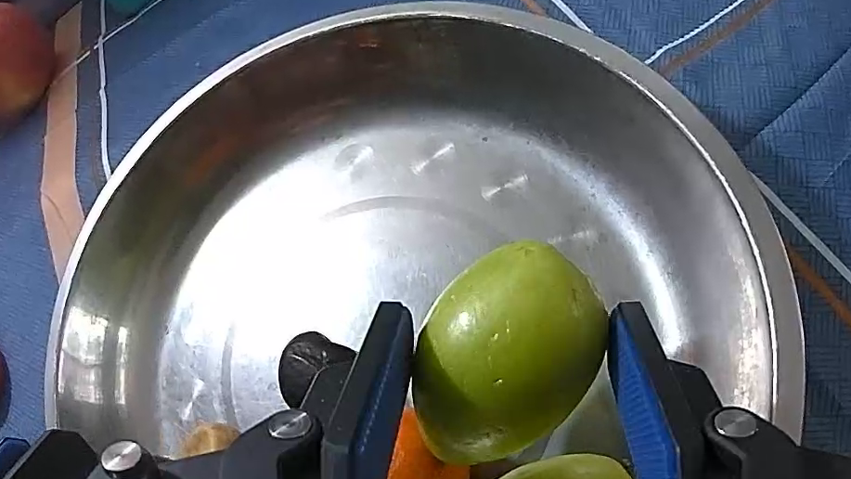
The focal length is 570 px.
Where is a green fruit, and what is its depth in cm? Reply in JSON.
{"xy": [509, 352], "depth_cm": 10.5}
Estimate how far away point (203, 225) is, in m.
0.194
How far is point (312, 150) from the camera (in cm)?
20.5
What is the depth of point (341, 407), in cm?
8.3
